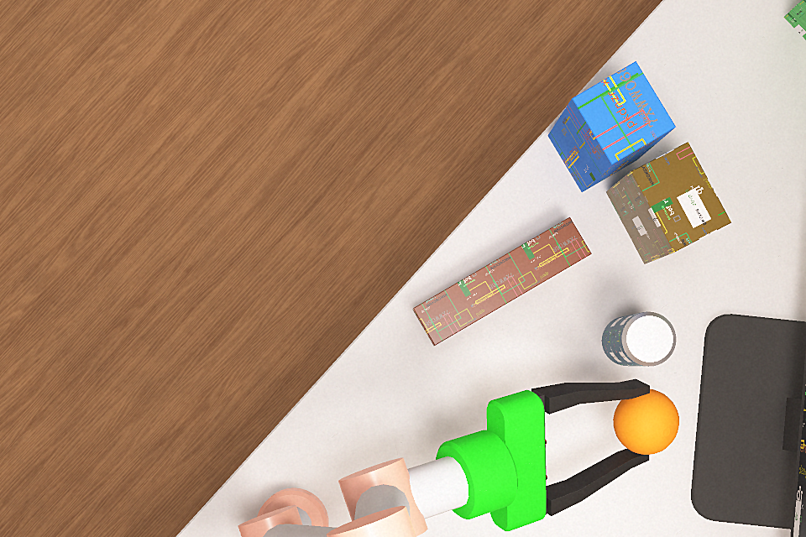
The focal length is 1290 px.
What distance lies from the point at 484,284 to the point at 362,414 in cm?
19.2

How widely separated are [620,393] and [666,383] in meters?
0.24

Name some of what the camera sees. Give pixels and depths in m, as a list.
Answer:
- box (667,204): 1.241 m

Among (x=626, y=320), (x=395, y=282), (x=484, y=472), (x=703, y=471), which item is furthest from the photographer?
(x=395, y=282)

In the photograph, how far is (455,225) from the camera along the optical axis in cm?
212.3

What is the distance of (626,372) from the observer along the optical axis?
1.38 meters

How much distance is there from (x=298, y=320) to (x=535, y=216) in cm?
79.5

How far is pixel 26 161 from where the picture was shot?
2129 mm

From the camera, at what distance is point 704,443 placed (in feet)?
4.48

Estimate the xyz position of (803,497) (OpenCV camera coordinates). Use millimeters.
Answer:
(387, 222, 1248)

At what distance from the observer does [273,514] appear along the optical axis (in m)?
1.18

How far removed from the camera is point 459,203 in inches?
83.68

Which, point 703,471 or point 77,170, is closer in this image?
point 703,471

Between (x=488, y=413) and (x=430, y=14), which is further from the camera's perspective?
(x=430, y=14)

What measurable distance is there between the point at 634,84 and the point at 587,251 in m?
0.21

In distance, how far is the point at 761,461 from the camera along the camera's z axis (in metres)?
1.37

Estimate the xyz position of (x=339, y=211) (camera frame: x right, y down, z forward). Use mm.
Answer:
(-104, -95, 2124)

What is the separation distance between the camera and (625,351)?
1253mm
